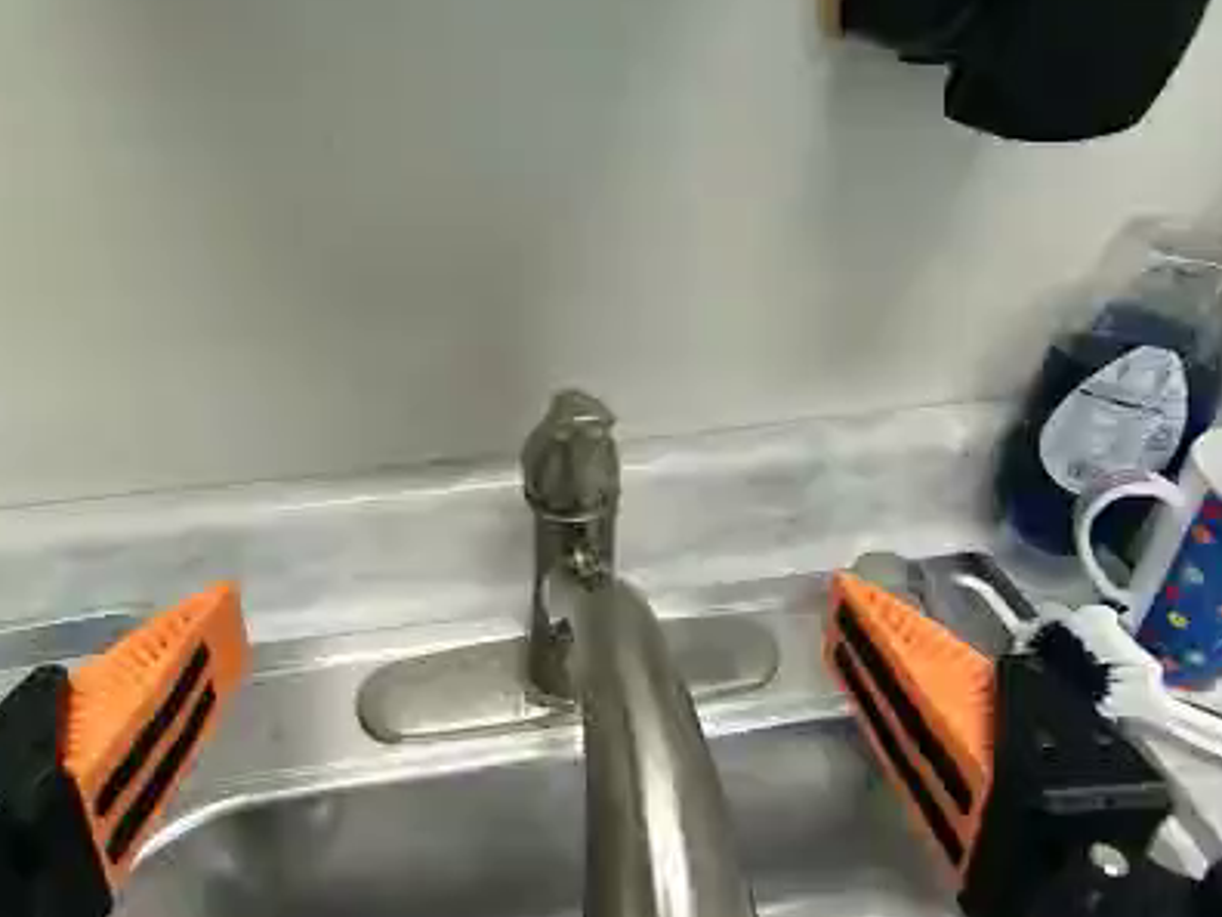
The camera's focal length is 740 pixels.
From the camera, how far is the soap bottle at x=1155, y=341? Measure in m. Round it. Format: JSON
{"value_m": 0.41}

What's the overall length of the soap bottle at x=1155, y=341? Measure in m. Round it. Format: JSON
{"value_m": 0.22}

